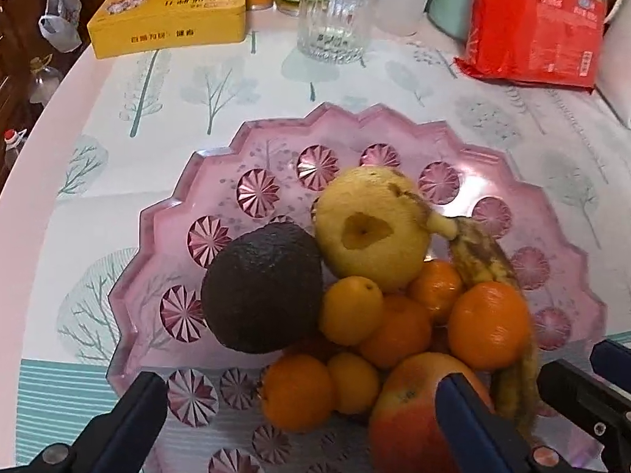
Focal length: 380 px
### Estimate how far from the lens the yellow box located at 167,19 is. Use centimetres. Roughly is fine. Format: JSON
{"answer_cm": 32}

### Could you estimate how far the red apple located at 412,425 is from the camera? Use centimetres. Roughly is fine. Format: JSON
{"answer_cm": 15}

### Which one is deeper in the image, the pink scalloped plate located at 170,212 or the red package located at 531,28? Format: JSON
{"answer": "red package"}

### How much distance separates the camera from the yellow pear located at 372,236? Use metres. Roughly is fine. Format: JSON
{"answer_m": 0.20}

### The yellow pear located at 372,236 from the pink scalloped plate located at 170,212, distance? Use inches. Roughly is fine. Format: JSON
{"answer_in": 4}

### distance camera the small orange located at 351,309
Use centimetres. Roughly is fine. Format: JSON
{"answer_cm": 18}

